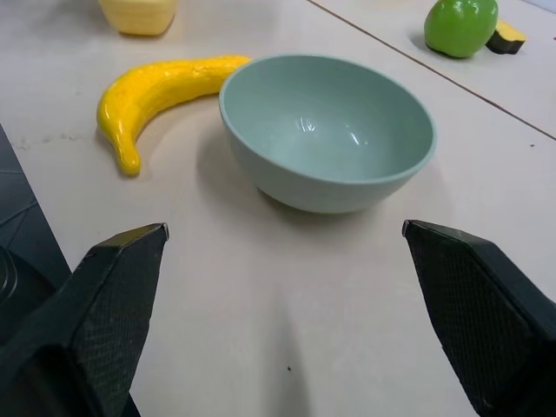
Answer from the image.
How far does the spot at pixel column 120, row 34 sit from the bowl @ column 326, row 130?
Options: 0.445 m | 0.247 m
0.247 m

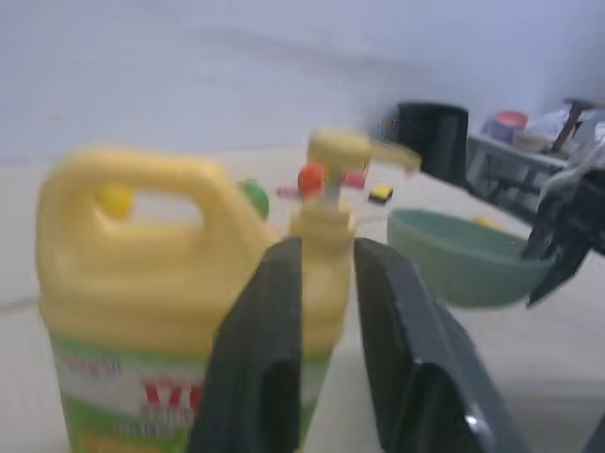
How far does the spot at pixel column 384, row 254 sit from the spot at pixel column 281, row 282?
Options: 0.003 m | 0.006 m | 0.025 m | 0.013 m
0.025 m

